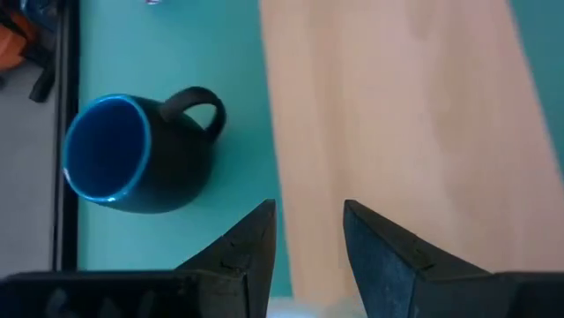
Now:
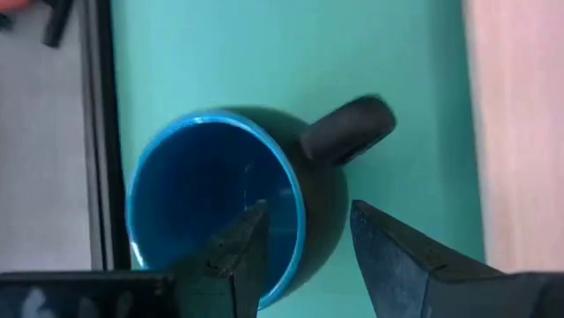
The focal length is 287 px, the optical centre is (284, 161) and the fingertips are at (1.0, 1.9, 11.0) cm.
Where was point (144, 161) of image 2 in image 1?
[73, 133]
